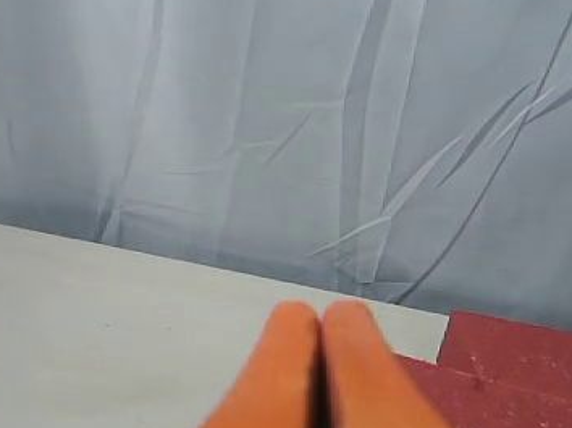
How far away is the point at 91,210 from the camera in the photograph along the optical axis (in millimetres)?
832

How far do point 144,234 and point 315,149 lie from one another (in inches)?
7.91

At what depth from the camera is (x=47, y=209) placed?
0.833 meters

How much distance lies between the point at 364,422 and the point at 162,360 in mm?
536

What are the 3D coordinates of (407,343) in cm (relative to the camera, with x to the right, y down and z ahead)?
(11.0, 11.5, 72.3)

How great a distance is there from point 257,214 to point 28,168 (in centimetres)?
23.7

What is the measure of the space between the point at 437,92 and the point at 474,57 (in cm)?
4.9

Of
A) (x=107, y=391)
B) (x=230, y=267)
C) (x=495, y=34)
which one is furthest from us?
(x=230, y=267)

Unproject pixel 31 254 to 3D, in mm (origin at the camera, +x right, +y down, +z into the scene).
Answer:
(-221, 34, 707)

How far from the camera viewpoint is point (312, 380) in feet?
0.311

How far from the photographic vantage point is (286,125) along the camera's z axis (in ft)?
2.596

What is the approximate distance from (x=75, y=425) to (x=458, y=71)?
0.473m

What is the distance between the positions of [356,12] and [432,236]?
0.816 ft

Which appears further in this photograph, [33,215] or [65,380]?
[33,215]

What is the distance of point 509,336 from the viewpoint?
66.8cm

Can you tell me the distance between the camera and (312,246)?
0.840 metres

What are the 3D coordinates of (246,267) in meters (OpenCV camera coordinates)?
(-0.042, 0.056, 0.849)

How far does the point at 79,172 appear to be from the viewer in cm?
81.7

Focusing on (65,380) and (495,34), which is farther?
(495,34)

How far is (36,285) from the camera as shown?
66.4cm

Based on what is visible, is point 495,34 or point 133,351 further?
point 495,34

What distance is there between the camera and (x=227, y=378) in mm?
603

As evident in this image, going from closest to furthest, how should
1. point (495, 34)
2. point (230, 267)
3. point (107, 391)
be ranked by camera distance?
point (107, 391)
point (495, 34)
point (230, 267)
